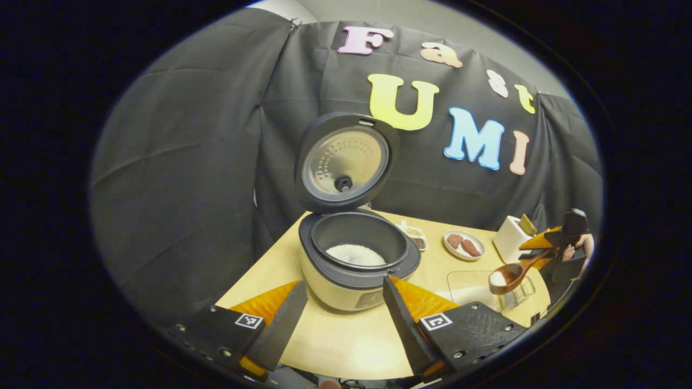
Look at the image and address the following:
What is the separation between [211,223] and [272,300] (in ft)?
2.51

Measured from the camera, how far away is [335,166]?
39.3cm

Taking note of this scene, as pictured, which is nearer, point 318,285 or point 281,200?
point 318,285

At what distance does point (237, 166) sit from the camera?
2.325ft

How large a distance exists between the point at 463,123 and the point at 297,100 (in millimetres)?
866

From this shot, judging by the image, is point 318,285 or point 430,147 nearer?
point 318,285

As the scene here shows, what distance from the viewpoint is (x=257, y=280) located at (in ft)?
1.20

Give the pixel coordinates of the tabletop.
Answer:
(346, 340)

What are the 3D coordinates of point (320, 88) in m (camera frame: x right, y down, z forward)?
(-0.135, -0.637, 0.698)

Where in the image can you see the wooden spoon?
(514, 273)

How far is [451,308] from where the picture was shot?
0.238 ft

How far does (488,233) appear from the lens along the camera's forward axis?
75.1cm

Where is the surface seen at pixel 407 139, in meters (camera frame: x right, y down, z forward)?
(0.287, -0.323, 0.747)

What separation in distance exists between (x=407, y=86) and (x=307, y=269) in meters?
0.93

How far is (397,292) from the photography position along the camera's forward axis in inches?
4.24

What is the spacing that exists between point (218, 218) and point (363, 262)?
2.265 feet

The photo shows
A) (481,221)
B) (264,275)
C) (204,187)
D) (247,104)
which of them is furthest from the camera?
(481,221)

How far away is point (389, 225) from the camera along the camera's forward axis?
0.44 meters

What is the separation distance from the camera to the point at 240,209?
783 mm
